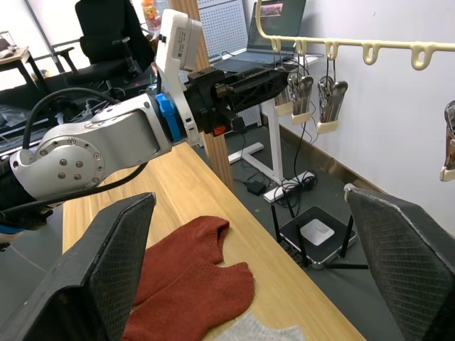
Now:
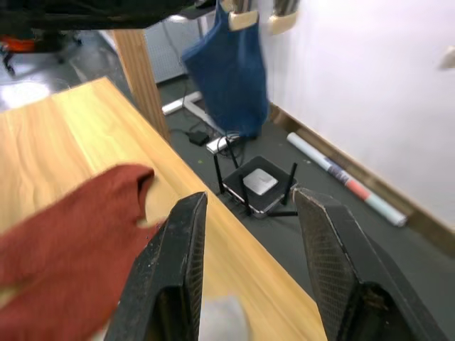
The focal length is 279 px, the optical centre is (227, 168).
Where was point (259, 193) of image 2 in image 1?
[316, 244]
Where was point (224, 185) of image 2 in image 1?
[281, 234]
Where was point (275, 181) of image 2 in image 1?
[332, 232]
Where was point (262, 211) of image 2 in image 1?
[320, 262]
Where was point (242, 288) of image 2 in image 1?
[303, 322]
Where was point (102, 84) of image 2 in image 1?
[184, 148]
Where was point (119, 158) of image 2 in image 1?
[199, 210]
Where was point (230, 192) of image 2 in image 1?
[287, 241]
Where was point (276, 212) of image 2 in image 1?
[334, 263]
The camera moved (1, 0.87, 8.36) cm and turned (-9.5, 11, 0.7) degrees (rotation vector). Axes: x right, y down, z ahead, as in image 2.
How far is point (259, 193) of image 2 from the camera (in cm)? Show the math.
Match in image 1: (316, 244)
Lens distortion: small
Without the rotation = (316, 244) rotated by (9.5, -11, -0.7) degrees = (258, 193)
Parallax in x = 258 - 259 = -1 px, too small to triangulate
Depth ≈ 103.5 cm
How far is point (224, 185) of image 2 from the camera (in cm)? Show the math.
Match in image 1: (281, 234)
Lens distortion: small
Without the rotation = (281, 234) rotated by (9.5, -11, -0.7) degrees = (227, 185)
Parallax in x = 227 - 224 = 3 px, too small to triangulate
Depth ≈ 108.1 cm
